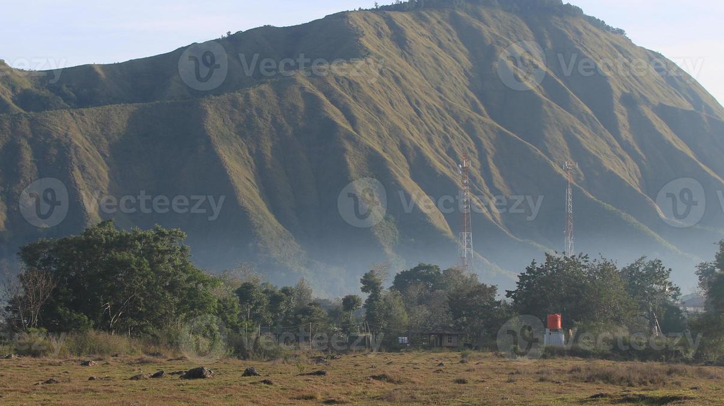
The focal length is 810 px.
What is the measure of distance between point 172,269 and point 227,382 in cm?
2284

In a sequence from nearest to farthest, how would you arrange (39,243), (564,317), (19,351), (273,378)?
(273,378), (19,351), (39,243), (564,317)

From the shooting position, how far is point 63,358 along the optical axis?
40017 mm

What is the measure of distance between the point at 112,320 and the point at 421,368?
19681 millimetres

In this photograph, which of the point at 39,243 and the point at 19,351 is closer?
the point at 19,351

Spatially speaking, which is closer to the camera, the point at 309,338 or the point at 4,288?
the point at 4,288

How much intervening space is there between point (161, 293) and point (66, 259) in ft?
21.3

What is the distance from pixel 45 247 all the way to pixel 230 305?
13.0m

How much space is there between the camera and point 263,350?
54321 millimetres

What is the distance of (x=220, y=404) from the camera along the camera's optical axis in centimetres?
2411

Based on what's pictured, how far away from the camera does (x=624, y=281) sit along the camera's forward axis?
2830 inches

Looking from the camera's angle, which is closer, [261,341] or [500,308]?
[261,341]

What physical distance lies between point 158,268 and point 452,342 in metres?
30.0

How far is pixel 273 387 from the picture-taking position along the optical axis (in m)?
29.5

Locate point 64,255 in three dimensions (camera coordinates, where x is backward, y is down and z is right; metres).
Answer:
(-50.28, 3.37, -18.87)

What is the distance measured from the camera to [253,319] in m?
76.9

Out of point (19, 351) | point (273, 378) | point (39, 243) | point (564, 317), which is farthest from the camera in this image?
point (564, 317)

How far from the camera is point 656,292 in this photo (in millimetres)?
76666

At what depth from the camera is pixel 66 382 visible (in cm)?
2860

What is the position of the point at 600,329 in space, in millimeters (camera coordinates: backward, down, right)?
(-58106, 9015, 17013)

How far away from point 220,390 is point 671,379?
19697 mm

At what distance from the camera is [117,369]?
117ft

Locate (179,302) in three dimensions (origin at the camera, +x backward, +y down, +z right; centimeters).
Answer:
(-5158, 646, -1179)
